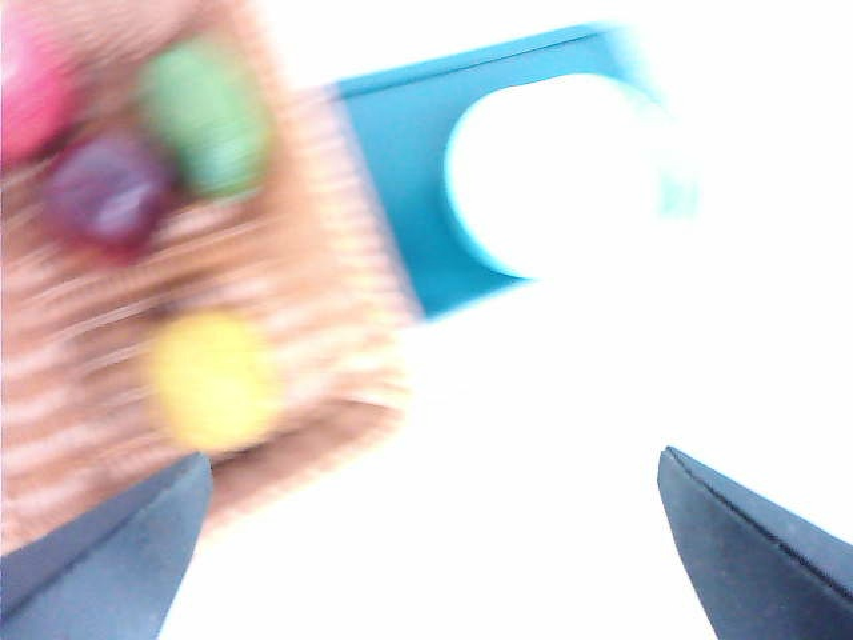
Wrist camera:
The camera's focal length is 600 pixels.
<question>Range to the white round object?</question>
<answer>38.4 cm.</answer>
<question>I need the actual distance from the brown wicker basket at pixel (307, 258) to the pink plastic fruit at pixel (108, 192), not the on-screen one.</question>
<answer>10.2 cm.</answer>
